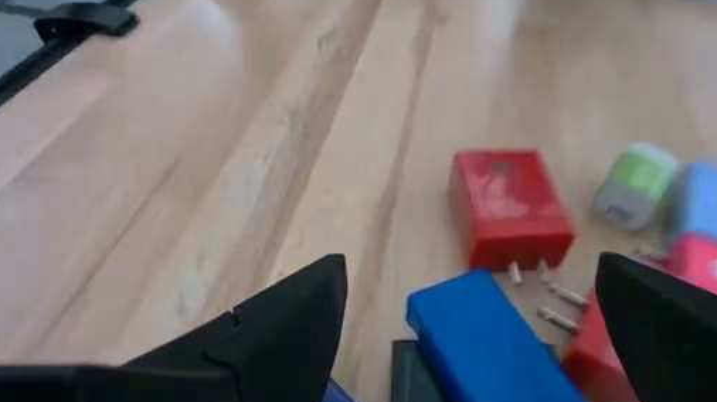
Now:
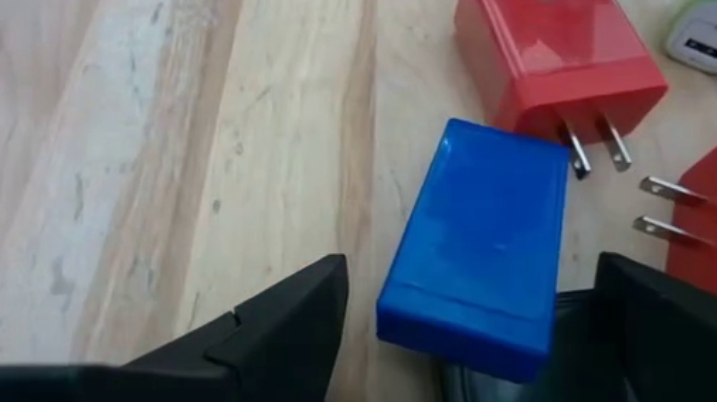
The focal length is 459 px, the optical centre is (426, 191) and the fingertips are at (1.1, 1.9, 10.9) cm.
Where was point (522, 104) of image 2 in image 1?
[479, 236]
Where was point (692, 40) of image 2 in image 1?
[612, 208]
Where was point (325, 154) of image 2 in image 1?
[353, 253]
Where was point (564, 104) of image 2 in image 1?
[505, 239]
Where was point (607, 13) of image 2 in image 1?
[543, 187]
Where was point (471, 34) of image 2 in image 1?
[456, 191]
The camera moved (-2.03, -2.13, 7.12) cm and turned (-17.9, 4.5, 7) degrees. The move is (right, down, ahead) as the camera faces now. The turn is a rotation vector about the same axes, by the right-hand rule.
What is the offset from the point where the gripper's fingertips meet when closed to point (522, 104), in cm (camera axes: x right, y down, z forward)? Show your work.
Match in image 1: (479, 236)
Lens distortion: small
Corrected for the turn = (479, 236) rotated by (17.9, -4.5, -7) degrees = (439, 87)
Shift in x = 439 - 522 = -83 px
Pixels from centre = 439 - 426 = 13 px
Depth = (focal length · move right - pixels from centre · move ahead) / shift = (459 · (-2.03) - 13 · 7.12) / (-83) = (-931.77 - 92.56) / (-83) = -1024.33 / (-83) = 12.3 cm
Right of the camera = (x - centre x) · depth / focal length = (522 - 426) · 12.3 / 459 = 2.6 cm
Down from the camera = (y - centre y) · depth / focal length = (104 - 191) · 12.3 / 459 = -2.3 cm
From the fingertips = (right, down, depth) - fingertips = (2.6, -2.3, 12.3) - (1.1, 1.9, 10.9) = (1.5, -4.2, 1.4) cm
Would closing now pinch that exact spot? no
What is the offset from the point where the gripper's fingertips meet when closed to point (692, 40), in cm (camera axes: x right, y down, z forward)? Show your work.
Match in image 1: (612, 208)
Lens distortion: small
Corrected for the turn = (612, 208) rotated by (17.9, -4.5, -7) degrees = (570, 42)
Shift in x = 570 - 692 = -122 px
Pixels from centre = 570 - 426 = 144 px
Depth = (focal length · move right - pixels from centre · move ahead) / shift = (459 · (-2.03) - 144 · 7.12) / (-122) = (-931.77 - 1025.28) / (-122) = -1957.05 / (-122) = 16.0 cm
Right of the camera = (x - centre x) · depth / focal length = (692 - 426) · 16.0 / 459 = 9.3 cm
Down from the camera = (y - centre y) · depth / focal length = (40 - 191) · 16.0 / 459 = -5.3 cm
From the fingertips = (right, down, depth) - fingertips = (9.3, -5.3, 16.0) - (1.1, 1.9, 10.9) = (8.2, -7.2, 5.1) cm
Would closing now pinch that exact spot? no
